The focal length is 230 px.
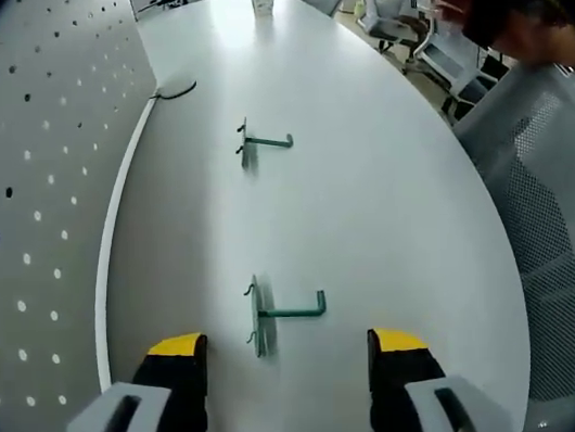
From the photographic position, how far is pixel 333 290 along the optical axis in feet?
0.43

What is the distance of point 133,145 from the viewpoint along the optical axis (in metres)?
0.19

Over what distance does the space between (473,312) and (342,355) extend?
10.9cm

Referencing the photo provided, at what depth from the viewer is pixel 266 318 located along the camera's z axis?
12.3 cm

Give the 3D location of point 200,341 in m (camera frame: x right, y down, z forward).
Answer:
(-0.043, 0.060, 0.094)

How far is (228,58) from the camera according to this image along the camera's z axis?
287 mm

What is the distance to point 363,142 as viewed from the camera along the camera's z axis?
190mm

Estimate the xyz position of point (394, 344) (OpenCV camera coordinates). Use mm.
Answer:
(49, 57, 84)

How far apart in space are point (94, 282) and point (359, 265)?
186 mm

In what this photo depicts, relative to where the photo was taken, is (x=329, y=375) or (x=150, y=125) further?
(x=150, y=125)

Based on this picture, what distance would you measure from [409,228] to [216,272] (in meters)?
0.14

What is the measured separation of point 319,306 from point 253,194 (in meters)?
0.09

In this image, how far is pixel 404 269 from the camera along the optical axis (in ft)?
0.45

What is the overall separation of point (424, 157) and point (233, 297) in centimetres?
20.1

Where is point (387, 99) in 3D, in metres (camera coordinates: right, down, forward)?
(0.119, -0.140, 0.230)

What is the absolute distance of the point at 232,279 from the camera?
0.13 metres

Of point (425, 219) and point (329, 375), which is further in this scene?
point (425, 219)

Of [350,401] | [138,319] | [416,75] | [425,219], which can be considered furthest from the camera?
[416,75]

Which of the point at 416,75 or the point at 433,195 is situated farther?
the point at 416,75

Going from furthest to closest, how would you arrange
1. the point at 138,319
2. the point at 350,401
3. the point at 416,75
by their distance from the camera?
1. the point at 416,75
2. the point at 138,319
3. the point at 350,401

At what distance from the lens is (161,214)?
6.12 inches

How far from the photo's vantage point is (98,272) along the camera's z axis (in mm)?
123

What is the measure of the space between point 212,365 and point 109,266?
108mm
